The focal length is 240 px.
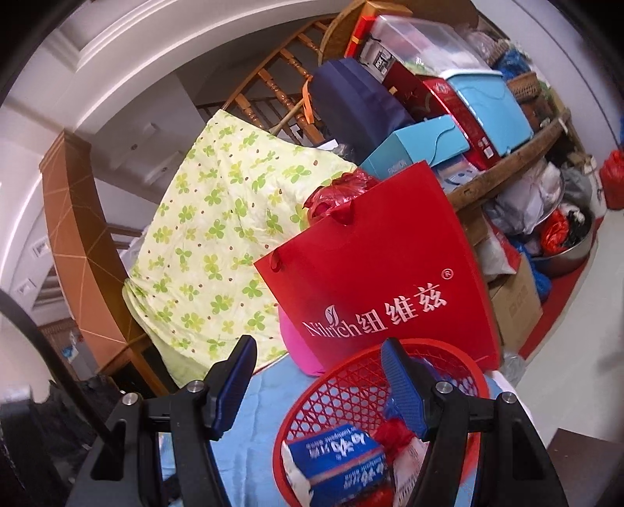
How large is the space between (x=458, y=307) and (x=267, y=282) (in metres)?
0.323

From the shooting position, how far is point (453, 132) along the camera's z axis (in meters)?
0.462

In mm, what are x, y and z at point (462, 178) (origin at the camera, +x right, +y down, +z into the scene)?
(365, -240, 482)

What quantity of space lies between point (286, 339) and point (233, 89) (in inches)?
177.17

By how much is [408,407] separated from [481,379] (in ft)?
0.503

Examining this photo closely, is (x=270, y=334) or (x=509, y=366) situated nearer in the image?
(x=509, y=366)

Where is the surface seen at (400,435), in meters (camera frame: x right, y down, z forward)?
(0.087, 0.166, 0.197)

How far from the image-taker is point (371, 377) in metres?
0.315

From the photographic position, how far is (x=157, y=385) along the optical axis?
39.31 inches

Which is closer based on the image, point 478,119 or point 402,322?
point 402,322

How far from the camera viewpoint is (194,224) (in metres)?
1.183

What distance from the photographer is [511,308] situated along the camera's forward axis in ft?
1.971

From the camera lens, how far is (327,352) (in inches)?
17.17

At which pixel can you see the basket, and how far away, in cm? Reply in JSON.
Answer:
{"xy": [312, 406], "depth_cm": 28.9}

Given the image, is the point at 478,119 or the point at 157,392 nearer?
the point at 478,119

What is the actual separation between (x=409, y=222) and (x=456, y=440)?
0.238 metres

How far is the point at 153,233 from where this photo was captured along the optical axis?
1182 mm

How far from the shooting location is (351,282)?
11.99 inches
